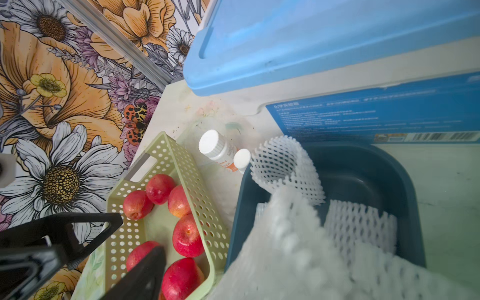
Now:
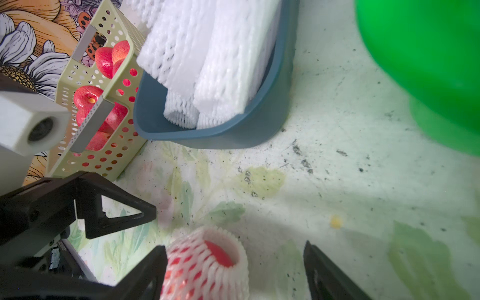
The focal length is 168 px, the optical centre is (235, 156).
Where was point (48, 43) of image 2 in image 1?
[96, 138]
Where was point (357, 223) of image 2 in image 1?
out of view
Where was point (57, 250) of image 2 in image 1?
out of view
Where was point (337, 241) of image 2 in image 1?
out of view
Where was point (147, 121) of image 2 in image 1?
out of view
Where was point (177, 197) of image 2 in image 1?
out of view
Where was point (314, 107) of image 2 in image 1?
out of view
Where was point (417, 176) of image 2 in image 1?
out of view
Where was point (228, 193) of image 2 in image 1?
out of view
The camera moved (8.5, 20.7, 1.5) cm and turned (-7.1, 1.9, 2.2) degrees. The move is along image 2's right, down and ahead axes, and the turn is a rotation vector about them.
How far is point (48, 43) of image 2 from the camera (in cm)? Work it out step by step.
In image 1: (96, 138)
Lens distortion: small, but non-square pixels can throw off triangulation
Estimated depth ≈ 48.8 cm
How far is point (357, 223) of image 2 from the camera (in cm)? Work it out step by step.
In image 1: out of view, so can't triangulate
Estimated depth ≈ 11.3 cm
